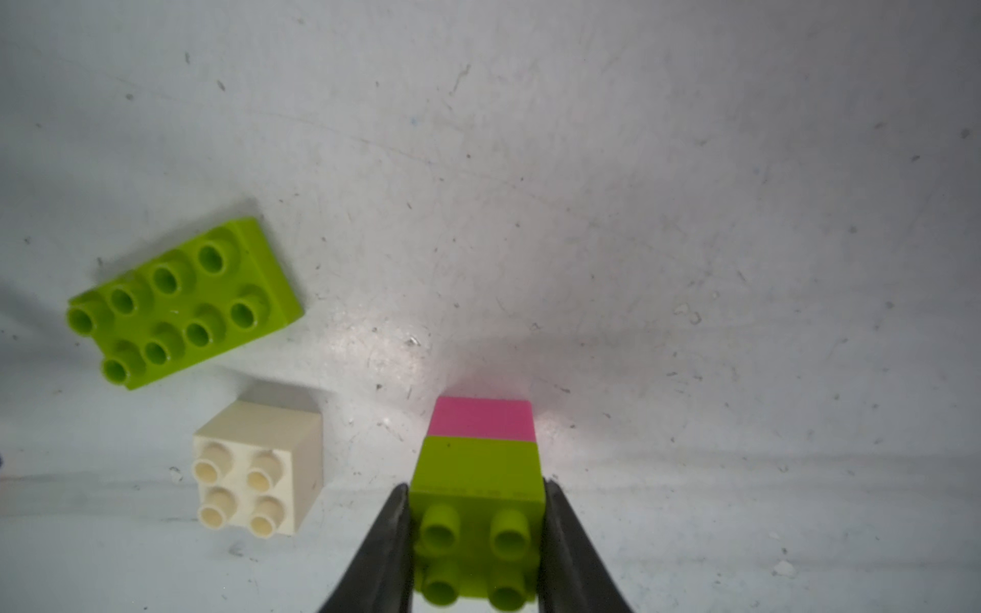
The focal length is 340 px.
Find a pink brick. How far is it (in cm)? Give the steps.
Position in the image: (482, 419)
Endpoints: (432, 415), (533, 421)
Apparent span = √((533 − 432)² + (421 − 415)²) = 101 px
Actual span ≈ 3.0 cm
Depth = focal length × actual span ÷ apparent span = 340 × 3.0 ÷ 101 = 10.1 cm
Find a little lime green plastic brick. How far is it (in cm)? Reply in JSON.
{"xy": [478, 461], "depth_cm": 8.5}
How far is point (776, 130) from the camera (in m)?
0.09
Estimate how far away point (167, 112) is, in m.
0.09
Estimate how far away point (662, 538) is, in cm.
12.4
